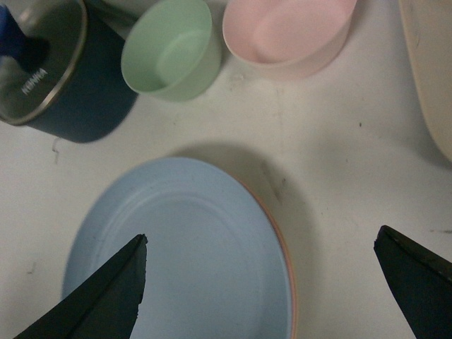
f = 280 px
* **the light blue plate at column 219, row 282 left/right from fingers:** Left: 1.4 cm
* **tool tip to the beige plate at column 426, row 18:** 23.8 cm
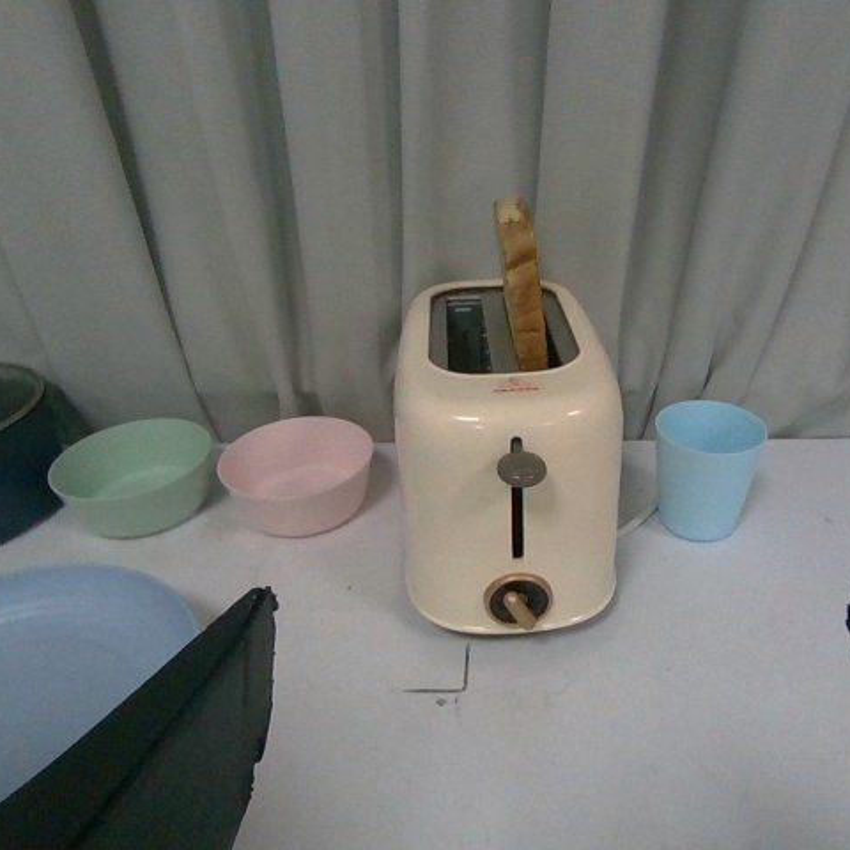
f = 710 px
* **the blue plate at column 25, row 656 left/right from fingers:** Left: 27.6 cm
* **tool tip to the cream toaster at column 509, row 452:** 25.5 cm
